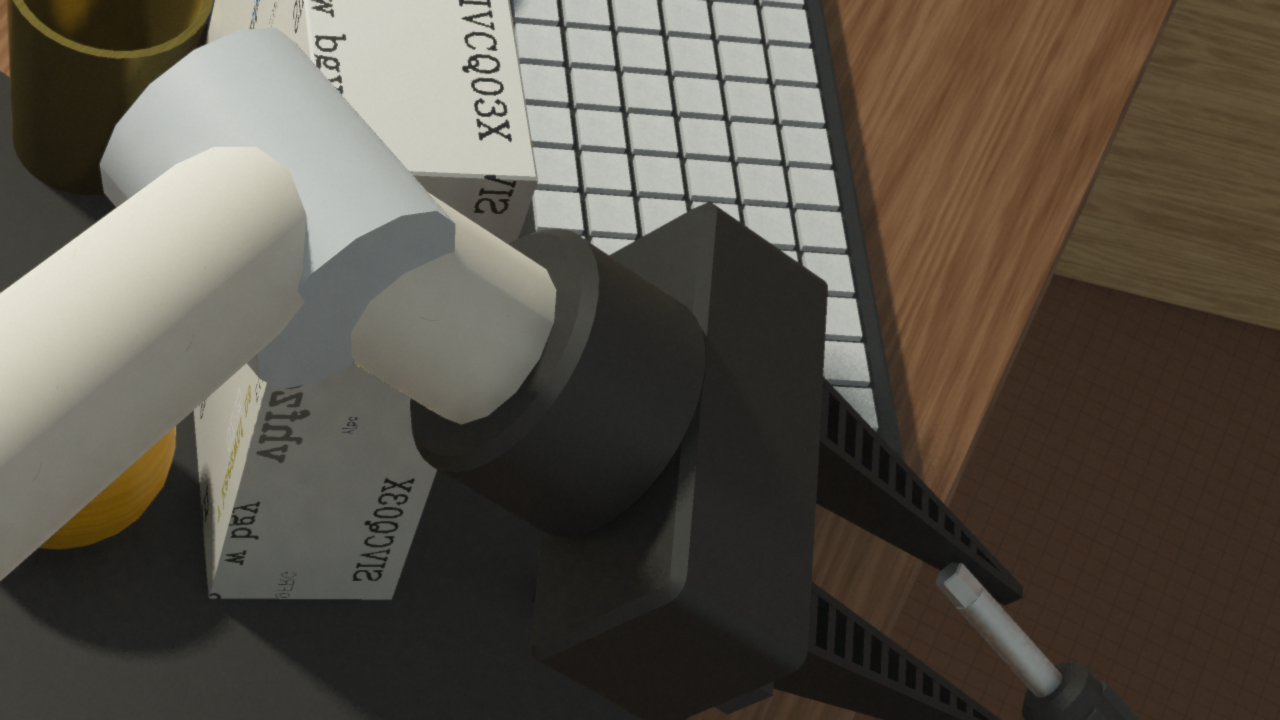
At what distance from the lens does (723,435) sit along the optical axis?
2.717ft

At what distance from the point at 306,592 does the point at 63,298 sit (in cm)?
36.5

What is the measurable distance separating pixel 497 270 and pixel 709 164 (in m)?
0.372

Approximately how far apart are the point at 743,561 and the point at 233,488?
227 millimetres

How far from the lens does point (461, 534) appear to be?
106.5 centimetres

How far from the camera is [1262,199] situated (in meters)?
2.191

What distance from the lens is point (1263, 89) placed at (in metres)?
2.110

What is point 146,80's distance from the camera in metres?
1.056

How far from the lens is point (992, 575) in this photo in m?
0.932

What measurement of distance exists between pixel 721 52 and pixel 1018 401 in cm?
104.0

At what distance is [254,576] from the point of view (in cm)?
102.0

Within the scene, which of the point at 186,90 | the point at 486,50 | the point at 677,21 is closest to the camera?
the point at 186,90

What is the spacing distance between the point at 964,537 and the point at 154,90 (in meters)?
0.284

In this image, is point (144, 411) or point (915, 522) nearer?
point (144, 411)

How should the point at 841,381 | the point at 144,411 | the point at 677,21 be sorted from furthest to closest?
the point at 677,21 → the point at 841,381 → the point at 144,411

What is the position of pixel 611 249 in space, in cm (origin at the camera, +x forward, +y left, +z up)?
(112.8, 1.0, 3.8)

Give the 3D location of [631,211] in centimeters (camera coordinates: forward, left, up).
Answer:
(114.1, 0.3, 5.1)

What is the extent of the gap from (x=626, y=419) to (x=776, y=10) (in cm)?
43.7

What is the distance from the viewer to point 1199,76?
2.107m

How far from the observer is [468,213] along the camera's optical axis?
88.5 cm

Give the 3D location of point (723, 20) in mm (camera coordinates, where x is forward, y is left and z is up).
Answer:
(1205, -30, 124)

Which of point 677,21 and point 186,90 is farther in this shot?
point 677,21

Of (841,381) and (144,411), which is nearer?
(144,411)
